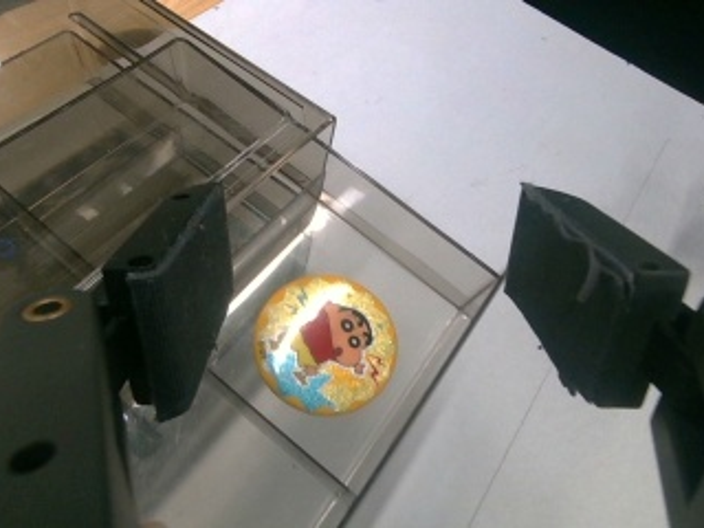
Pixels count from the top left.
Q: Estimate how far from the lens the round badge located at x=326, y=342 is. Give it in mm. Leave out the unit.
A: 142
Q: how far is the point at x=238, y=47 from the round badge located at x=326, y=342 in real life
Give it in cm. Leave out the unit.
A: 24.2
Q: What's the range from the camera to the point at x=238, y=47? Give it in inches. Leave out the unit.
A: 12.1
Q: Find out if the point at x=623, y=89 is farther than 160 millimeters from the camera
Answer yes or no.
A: yes
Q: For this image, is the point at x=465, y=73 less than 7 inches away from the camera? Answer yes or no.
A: no
